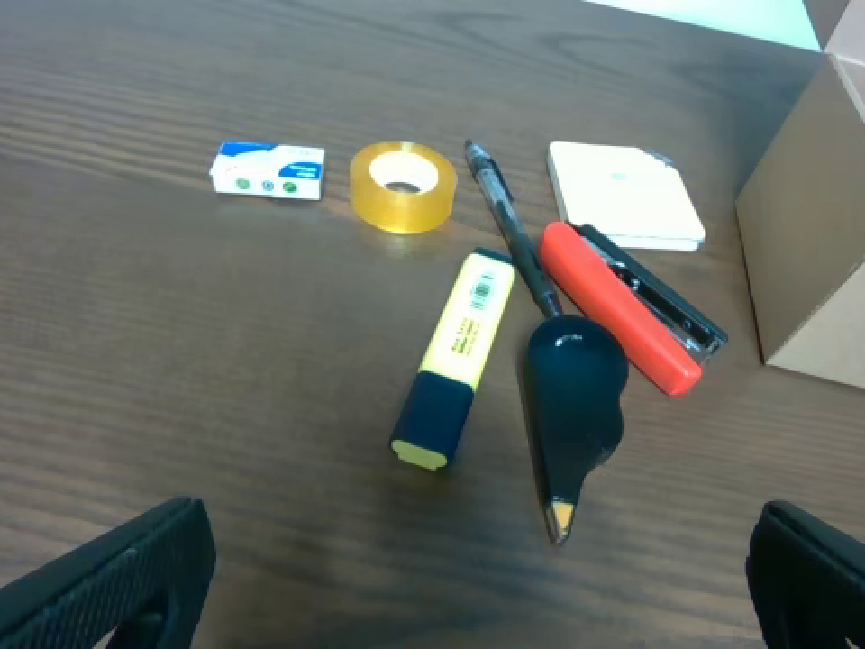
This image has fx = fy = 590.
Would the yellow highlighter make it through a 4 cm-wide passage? Yes.
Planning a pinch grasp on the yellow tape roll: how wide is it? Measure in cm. 5.3 cm.
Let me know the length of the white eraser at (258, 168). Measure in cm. 5.3 cm.
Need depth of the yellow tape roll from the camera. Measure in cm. 31.2 cm.
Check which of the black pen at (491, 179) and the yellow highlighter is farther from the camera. The black pen.
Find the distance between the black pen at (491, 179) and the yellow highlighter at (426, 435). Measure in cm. 16.9 cm.
